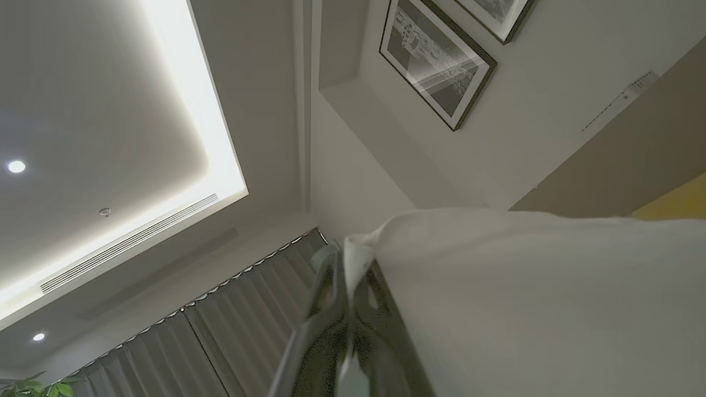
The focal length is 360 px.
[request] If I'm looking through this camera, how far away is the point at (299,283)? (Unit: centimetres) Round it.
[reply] 358 cm
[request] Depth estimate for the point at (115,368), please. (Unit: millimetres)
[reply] 3049 mm
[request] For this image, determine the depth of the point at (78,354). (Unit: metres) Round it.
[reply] 3.03 m
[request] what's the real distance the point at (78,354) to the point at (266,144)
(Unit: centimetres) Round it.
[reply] 259 cm
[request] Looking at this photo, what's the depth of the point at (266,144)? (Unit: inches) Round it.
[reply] 108 in
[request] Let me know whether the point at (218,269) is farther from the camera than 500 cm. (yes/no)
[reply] no
